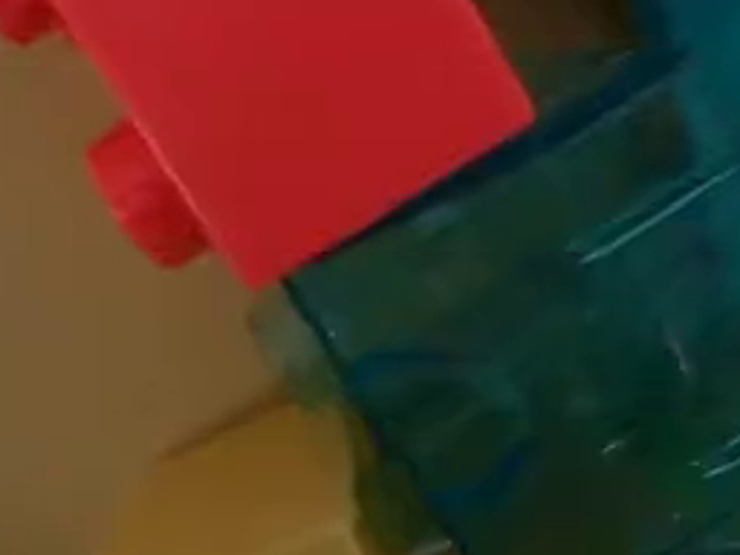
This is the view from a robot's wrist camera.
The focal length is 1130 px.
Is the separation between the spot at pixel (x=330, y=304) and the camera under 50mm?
nope
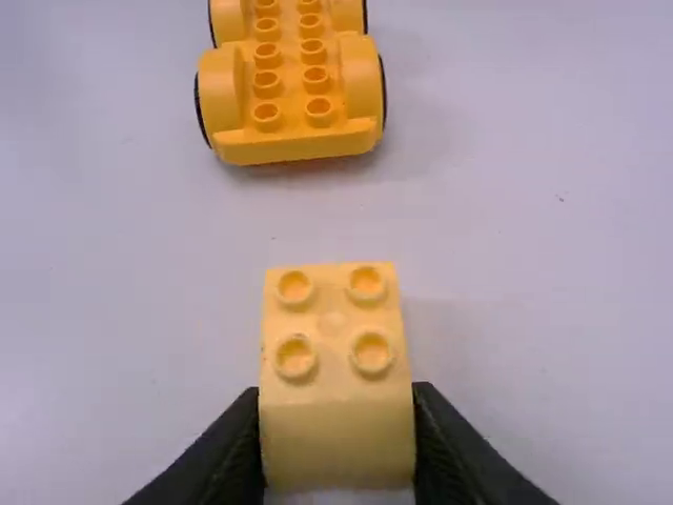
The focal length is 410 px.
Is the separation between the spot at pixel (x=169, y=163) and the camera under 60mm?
nope
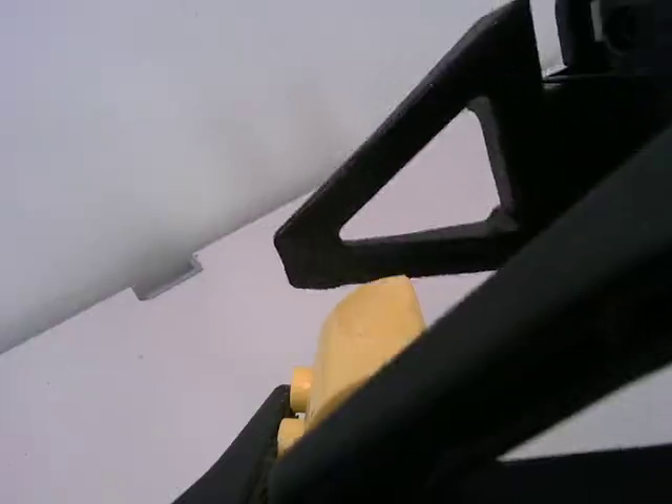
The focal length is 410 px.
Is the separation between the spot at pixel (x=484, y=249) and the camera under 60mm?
nope
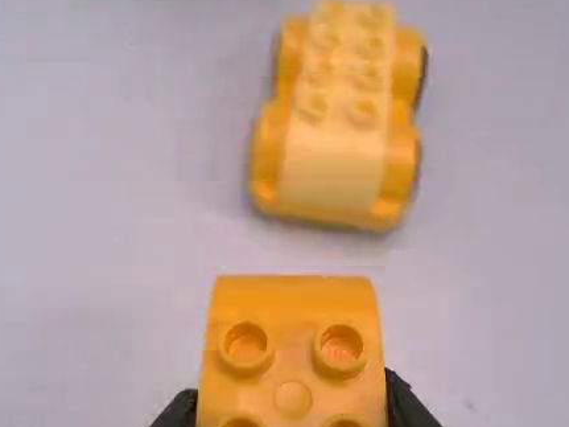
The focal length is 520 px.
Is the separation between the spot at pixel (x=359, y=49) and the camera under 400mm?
yep
